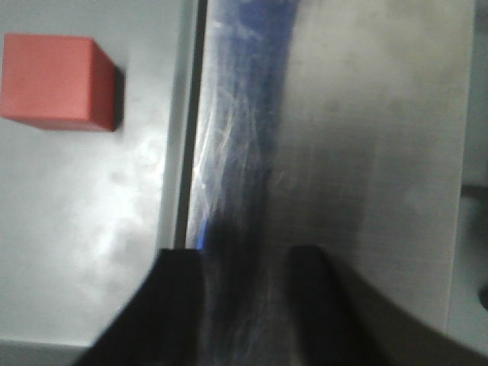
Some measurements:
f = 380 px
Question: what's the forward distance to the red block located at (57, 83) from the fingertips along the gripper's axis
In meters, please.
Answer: Roughly 0.045 m.

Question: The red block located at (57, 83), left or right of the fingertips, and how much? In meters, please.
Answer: Close to 0.069 m left.

